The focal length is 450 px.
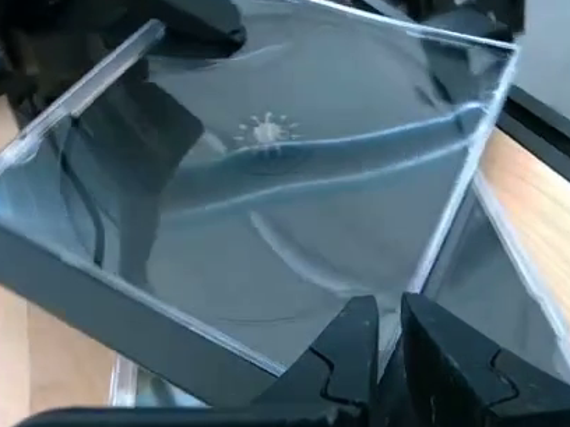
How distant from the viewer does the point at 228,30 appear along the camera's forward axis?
173 millimetres

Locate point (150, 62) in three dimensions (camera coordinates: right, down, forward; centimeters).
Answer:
(-4.9, -5.5, 17.5)

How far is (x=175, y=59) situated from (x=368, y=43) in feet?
0.237

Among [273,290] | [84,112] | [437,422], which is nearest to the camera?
[437,422]

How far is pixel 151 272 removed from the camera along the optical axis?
142 mm

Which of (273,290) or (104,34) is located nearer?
(273,290)

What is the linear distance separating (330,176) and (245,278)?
0.143ft

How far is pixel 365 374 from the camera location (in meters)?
0.065

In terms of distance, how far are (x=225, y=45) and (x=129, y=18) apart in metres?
0.034

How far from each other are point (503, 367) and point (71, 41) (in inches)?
7.21

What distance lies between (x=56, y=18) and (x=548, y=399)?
191mm

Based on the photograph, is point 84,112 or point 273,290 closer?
point 273,290

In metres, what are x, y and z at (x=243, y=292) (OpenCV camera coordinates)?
(-0.012, 0.023, 0.135)

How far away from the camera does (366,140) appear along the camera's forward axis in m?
0.154

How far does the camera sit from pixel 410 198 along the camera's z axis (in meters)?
0.142

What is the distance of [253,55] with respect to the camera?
177 mm

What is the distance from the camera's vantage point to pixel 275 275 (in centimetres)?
13.7

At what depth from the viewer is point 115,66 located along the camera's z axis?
0.169m

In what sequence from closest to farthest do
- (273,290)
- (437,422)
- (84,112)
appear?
1. (437,422)
2. (273,290)
3. (84,112)

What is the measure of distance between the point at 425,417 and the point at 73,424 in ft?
0.222

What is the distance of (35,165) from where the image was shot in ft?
0.479

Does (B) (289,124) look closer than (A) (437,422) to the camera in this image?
No

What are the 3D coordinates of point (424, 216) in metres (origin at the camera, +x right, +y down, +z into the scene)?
(0.044, 0.001, 0.138)
